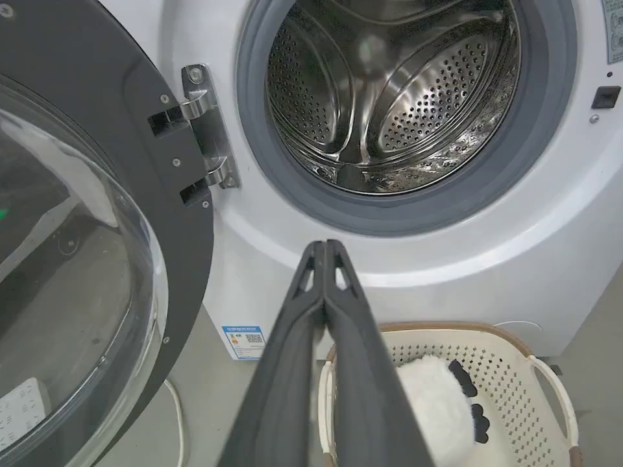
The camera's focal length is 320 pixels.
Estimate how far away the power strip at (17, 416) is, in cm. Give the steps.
True span ≈ 4.0 cm
Opposite edges: (3, 396), (28, 431)
Apparent span = √((28 - 3)² + (431 - 396)²) = 43 px
Depth = focal length × true span / apparent span = 320 × 4.0 / 43 = 29.8 cm
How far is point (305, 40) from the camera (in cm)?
36.9
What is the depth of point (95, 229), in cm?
26.2
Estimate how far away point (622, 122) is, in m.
0.329
